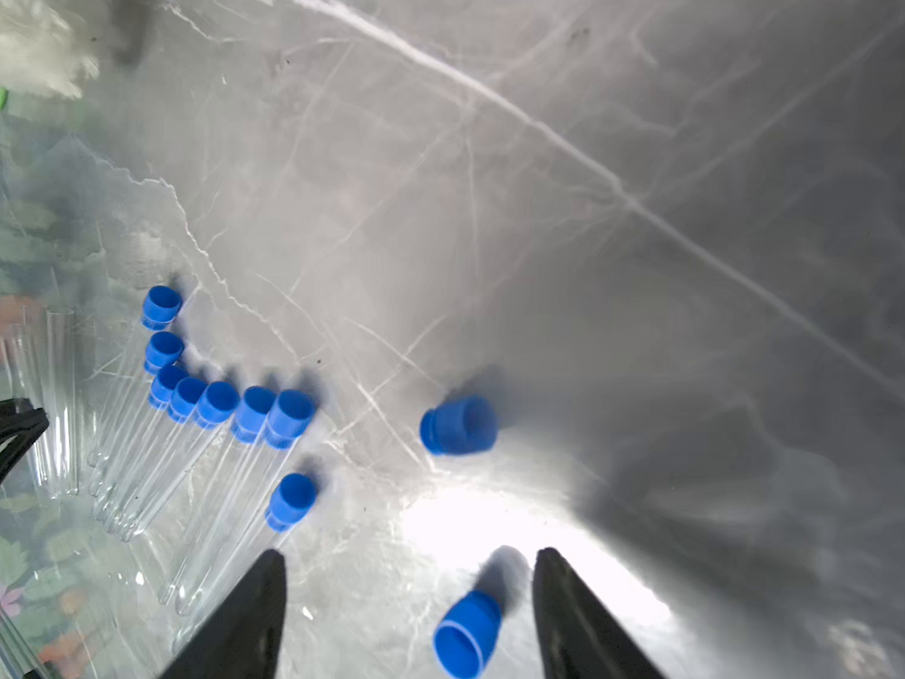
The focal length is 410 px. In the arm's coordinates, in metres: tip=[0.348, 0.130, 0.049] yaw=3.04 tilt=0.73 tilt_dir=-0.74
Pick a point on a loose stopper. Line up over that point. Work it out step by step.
Loose stopper: at (467, 633)
Going straight down, the gripper lands at: (470, 511)
Error right in the image ≈ 0.008 m
Error up in the image ≈ -0.022 m
Image right, in the arm's axes = (cos(yaw), sin(yaw)) = (cos(3.04), sin(3.04)) = (-0.995, 0.101)
Image up, in the arm's axes = (-sin(yaw), cos(yaw)) = (-0.101, -0.995)
Move = error right × image right + error up × image up = 0.008 × (-0.995, 0.101) + (-0.022) × (-0.101, -0.995) = (-0.006, 0.023) m
Goal = tip + move = (0.348, 0.130) + (-0.006, 0.023) = (0.342, 0.153) m
Distance to move = √((-0.006)² + 0.023²) = 0.024 m
Already lined up (within 0.02 m)? 0.024 ≥ 0.02, so no
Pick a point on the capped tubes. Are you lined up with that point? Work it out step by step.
Capped tubes: at (172, 470)
Going straight down, the gripper lands at: (470, 511)
Error right in the image ≈ -0.188 m
Error up in the image ≈ -0.028 m, after correcting for the viewing angle (in raw pixels, the point is above the landing spot)
Image right, in the arm's axes = (cos(yaw), sin(yaw)) = (cos(3.04), sin(3.04)) = (-0.995, 0.101)
Image up, in the arm's axes = (-sin(yaw), cos(yaw)) = (-0.101, -0.995)
Move = error right × image right + error up × image up = -0.188 × (-0.995, 0.101) + (-0.028) × (-0.101, -0.995) = (0.190, 0.009) m
Goal = tip + move = (0.348, 0.130) + (0.190, 0.009) = (0.538, 0.139) m
Distance to move = √(0.190² + 0.009²) = 0.190 m
Lined up (within 0.02 m)? 0.190 ≥ 0.02, so no
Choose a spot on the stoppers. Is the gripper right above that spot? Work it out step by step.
Stoppers: at (218, 403)
Going straight down, the gripper lands at: (470, 511)
Error right in the image ≈ -0.118 m
Error up in the image ≈ 0.019 m
Image right, in the arm's axes = (cos(yaw), sin(yaw)) = (cos(3.04), sin(3.04)) = (-0.995, 0.101)
Image up, in the arm's axes = (-sin(yaw), cos(yaw)) = (-0.101, -0.995)
Move = error right × image right + error up × image up = -0.118 × (-0.995, 0.101) + 0.019 × (-0.101, -0.995) = (0.115, -0.031) m
Goal = tip + move = (0.348, 0.130) + (0.115, -0.031) = (0.463, 0.099) m
Distance to move = √(0.115² + (-0.031)²) = 0.119 m
Lined up (within 0.02 m)? 0.119 ≥ 0.02, so no
